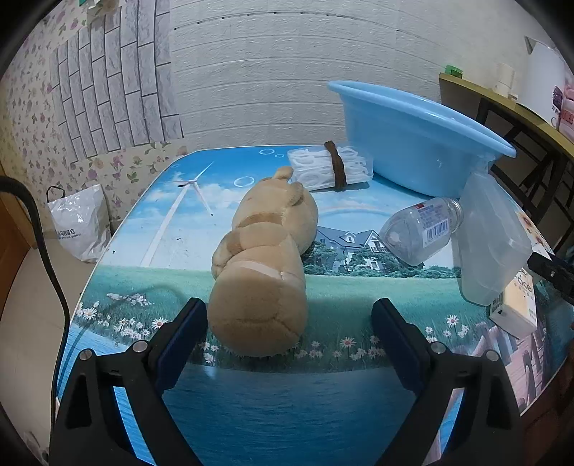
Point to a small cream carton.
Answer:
(517, 304)

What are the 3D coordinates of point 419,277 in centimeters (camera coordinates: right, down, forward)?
(9.3, 2.7, 13.4)

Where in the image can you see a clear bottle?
[419, 229]

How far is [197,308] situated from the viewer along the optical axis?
10.0 centimetres

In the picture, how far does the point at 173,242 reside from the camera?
159 millimetres

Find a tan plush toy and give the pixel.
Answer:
(264, 257)

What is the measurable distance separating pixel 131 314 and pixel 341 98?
27.8 cm

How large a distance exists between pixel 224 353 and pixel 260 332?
0.134 feet

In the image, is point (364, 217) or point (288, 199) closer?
point (288, 199)

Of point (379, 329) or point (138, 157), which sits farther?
point (138, 157)

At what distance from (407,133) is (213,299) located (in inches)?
7.66

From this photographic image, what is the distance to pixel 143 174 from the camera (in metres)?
0.729

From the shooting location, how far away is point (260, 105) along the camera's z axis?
0.595m

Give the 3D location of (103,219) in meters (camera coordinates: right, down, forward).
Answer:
(-0.895, -0.095, 0.787)

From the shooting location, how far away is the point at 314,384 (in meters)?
0.090

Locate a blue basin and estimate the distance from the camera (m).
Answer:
(412,143), 0.163 m

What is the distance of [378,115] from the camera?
0.544 feet

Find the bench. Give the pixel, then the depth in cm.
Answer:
(251, 412), 7.9 cm

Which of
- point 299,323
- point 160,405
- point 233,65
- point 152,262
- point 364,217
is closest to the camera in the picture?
point 160,405

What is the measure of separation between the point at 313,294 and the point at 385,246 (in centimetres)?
7.0

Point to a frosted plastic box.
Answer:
(490,244)

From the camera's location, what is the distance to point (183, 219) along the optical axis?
0.179 m

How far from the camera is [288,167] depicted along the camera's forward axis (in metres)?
0.140
